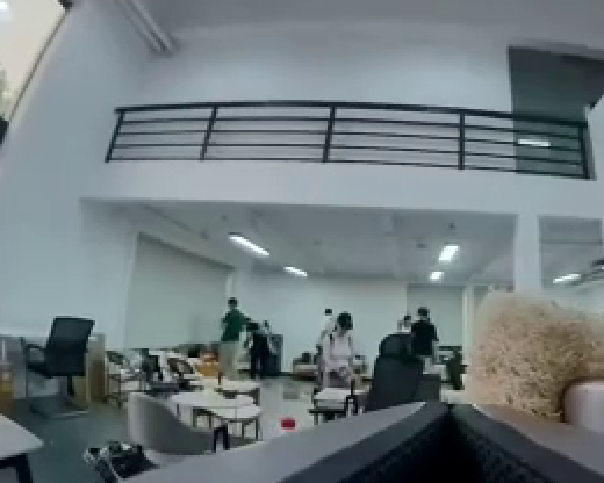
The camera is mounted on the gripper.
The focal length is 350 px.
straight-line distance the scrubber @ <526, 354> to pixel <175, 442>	186 cm
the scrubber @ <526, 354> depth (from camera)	11 cm
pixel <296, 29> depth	452 cm
